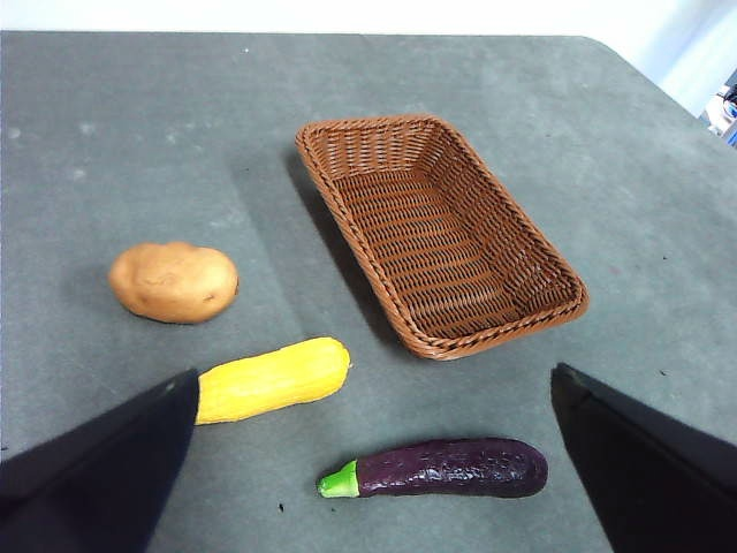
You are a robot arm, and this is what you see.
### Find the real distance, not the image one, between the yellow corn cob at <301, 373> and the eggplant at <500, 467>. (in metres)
0.158

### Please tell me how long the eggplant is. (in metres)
0.153

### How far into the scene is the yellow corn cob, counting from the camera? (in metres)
0.378

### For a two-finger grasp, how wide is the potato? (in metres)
0.061

